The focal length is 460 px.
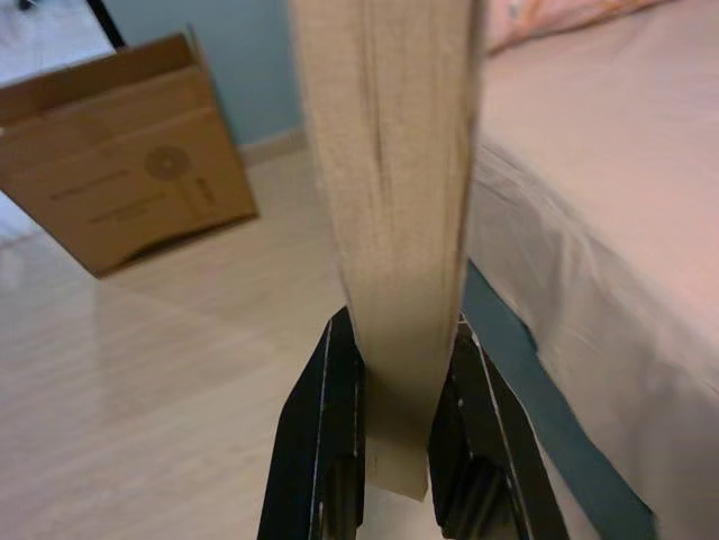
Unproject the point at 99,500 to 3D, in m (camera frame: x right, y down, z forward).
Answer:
(-0.472, 0.404, 0.817)

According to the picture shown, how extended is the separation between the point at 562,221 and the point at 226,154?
0.70 m

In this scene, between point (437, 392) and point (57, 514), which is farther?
point (57, 514)

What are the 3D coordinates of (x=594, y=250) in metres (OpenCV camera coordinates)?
(0.243, -0.023, 0.487)

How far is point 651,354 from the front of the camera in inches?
17.39

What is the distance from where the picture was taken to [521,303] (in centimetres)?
62.2

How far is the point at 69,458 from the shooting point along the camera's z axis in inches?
33.78

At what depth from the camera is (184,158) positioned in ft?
3.05

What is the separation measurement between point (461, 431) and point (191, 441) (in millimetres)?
899

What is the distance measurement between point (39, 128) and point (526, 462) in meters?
0.99

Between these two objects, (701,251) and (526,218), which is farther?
(526,218)

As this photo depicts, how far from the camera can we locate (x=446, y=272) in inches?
2.41

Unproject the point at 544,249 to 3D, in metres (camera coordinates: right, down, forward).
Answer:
(0.214, -0.028, 0.550)

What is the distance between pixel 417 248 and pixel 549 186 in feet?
1.76

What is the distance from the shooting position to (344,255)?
0.06 metres

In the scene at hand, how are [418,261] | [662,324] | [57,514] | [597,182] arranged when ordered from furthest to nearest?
[57,514]
[597,182]
[662,324]
[418,261]

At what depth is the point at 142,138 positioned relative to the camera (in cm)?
86.9

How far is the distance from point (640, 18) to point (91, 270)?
1213 mm

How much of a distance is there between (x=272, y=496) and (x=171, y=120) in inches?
36.75

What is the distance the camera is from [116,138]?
85.3cm

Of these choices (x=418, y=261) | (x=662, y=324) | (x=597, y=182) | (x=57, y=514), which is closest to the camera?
(x=418, y=261)

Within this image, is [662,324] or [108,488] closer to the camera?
[662,324]

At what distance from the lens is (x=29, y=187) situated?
2.823 ft
